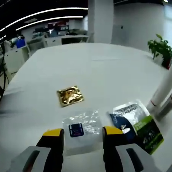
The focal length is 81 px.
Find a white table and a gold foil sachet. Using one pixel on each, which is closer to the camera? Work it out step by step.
White table: pixel (110, 72), depth ~ 32.2 cm
Gold foil sachet: pixel (70, 95), depth ~ 22.3 cm
Depths: 22.3 < 32.2
Answer: gold foil sachet
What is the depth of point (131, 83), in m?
0.268
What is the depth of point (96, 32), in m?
2.152
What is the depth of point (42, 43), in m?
1.378
